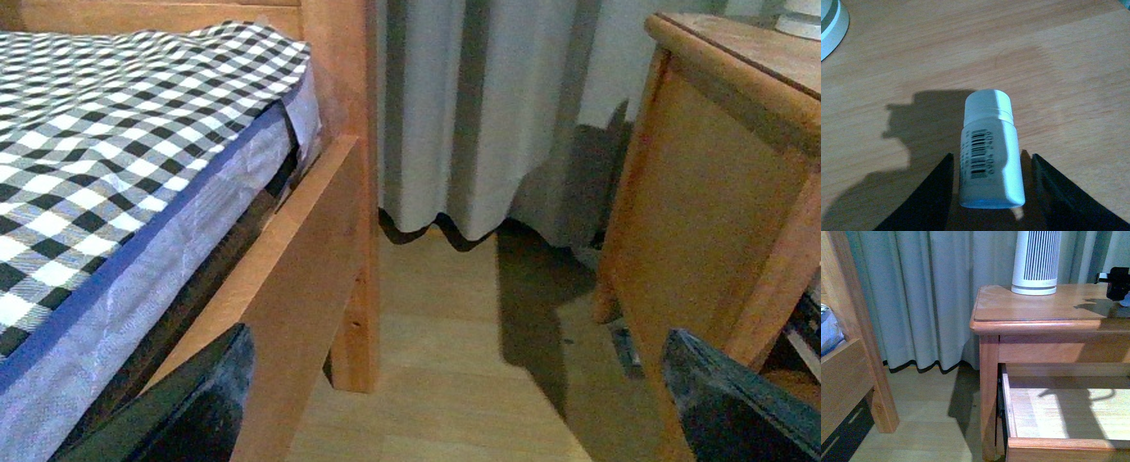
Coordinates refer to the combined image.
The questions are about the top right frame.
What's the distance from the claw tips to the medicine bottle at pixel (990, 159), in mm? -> 17 millimetres
